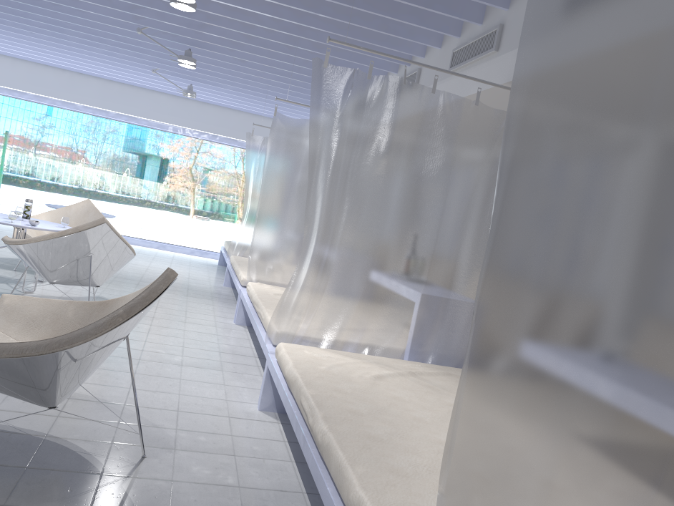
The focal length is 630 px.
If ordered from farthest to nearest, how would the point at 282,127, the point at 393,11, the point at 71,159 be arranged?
1. the point at 71,159
2. the point at 282,127
3. the point at 393,11

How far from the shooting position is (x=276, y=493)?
2.42 meters

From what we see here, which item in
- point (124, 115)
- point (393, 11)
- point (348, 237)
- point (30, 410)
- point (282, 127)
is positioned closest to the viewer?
point (30, 410)

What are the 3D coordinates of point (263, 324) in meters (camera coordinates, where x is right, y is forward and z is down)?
(-0.46, 3.97, 0.45)

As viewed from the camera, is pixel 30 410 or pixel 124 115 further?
pixel 124 115

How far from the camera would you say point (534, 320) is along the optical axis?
1241mm

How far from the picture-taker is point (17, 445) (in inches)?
94.3

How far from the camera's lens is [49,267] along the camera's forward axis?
14.7 feet

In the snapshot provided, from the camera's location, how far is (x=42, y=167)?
1136cm

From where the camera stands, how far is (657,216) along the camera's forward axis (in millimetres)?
1274

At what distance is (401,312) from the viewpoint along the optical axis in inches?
138

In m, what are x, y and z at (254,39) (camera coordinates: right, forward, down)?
(-0.75, 5.77, -1.93)

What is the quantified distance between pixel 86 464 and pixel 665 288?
2.05m

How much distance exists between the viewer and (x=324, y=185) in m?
3.33

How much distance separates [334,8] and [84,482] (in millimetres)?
3518

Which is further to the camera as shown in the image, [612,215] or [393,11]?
[393,11]

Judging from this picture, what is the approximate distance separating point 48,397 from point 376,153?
197 cm

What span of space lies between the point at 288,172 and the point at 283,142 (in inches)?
10.2

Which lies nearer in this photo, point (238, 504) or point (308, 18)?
point (238, 504)

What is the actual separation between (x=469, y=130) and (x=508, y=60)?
0.48 meters

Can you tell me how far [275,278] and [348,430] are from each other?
357 cm

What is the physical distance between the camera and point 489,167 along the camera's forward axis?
3.59 metres

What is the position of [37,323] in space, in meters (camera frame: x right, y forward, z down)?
(-1.27, 2.71, 0.30)
